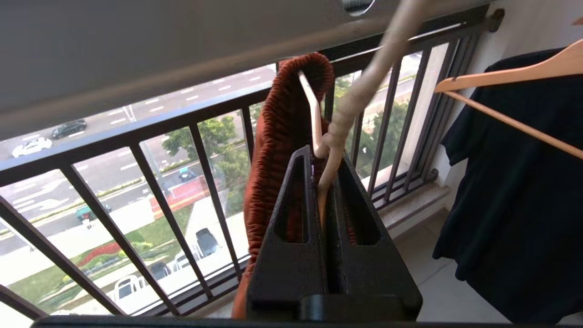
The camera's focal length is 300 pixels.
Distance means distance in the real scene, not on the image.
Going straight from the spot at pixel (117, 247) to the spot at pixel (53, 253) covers 14 centimetres.
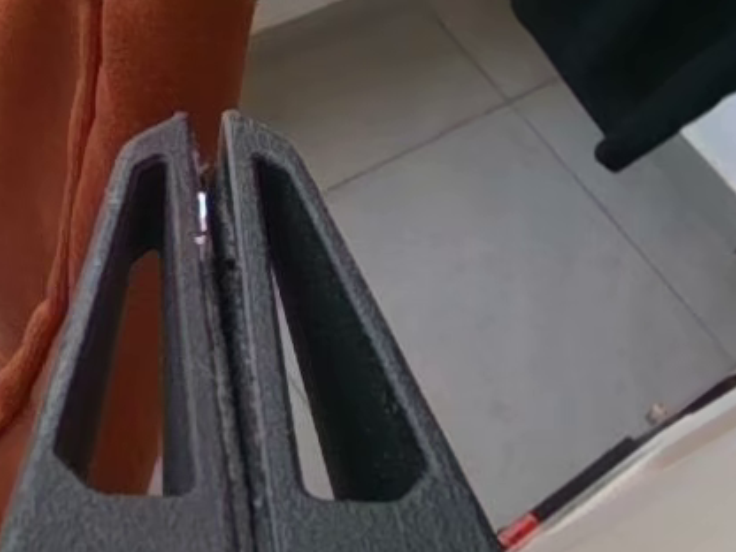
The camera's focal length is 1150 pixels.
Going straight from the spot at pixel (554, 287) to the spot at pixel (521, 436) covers 22 centimetres.
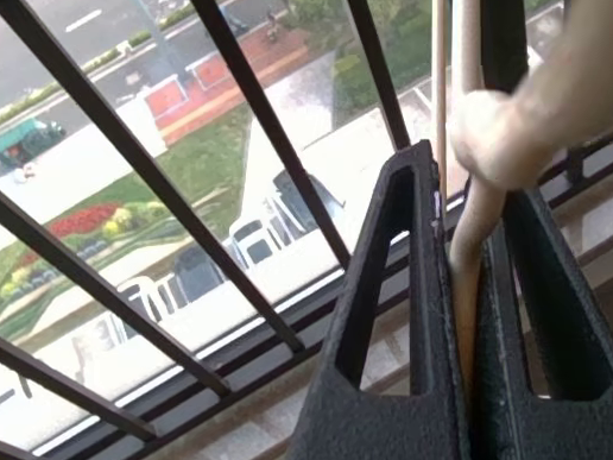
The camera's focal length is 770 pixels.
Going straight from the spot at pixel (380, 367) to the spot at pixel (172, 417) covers 28 centimetres.
